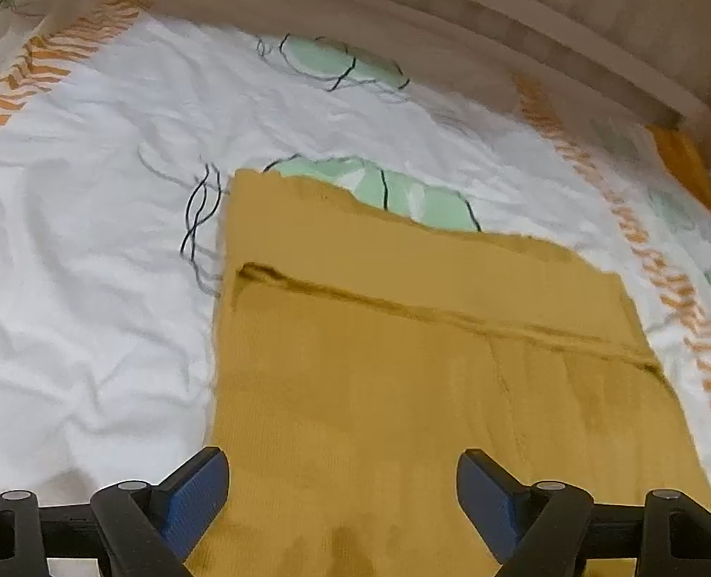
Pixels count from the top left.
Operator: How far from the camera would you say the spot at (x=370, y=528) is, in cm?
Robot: 22.4
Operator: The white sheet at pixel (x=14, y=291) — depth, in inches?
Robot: 10.2
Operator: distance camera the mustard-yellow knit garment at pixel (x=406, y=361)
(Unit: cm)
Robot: 32.6
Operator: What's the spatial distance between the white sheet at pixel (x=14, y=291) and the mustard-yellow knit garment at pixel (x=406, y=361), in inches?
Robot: 9.5
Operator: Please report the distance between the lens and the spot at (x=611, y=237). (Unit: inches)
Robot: 24.0
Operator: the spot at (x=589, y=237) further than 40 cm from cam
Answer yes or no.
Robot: Yes.
